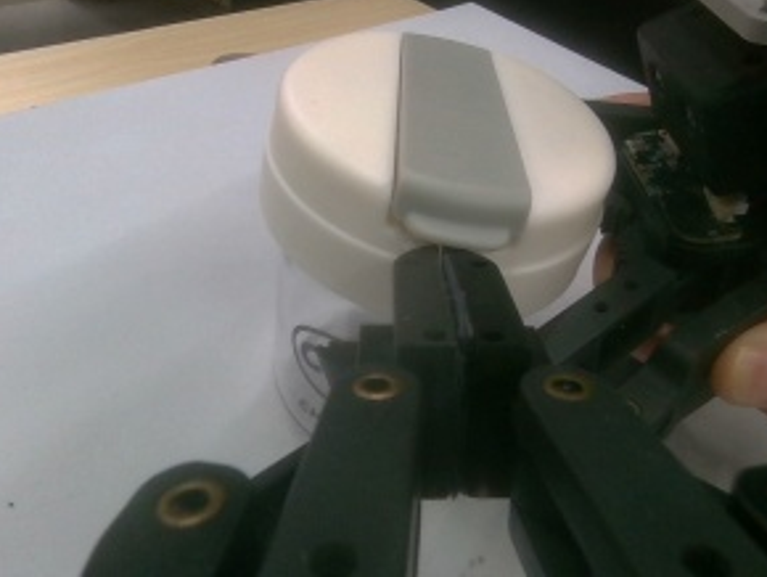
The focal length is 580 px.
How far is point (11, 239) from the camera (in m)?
0.233
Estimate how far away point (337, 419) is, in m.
0.066
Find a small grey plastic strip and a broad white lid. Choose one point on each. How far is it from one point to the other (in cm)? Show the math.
Small grey plastic strip: at (464, 189), depth ≈ 9.3 cm
Broad white lid: at (339, 228), depth ≈ 10.6 cm
Gap in the image plane ≈ 2.2 cm
Depth gap = 10.6 − 9.3 = 1.3 cm
Total distance = √(gap in the image plane² + depth gap²) = √(2.2² + 1.3²) = 2.6 cm
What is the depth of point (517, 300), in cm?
10.5
